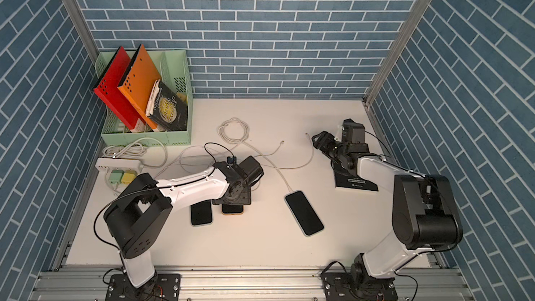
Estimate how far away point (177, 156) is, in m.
1.032
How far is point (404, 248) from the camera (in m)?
0.514
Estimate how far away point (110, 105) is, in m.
0.909
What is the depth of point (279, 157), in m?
1.048
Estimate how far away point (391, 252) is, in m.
0.562
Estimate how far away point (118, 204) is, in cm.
48.9
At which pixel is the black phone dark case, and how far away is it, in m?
(299, 205), 0.907 m
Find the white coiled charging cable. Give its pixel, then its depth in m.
(232, 130), 1.118 m
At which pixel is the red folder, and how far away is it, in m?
(107, 87), 0.876 m
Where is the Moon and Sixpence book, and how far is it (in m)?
(167, 111), 0.996 m
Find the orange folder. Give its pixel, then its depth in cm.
(139, 82), 94.9 cm
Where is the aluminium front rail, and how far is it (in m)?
(199, 288), 0.765 m
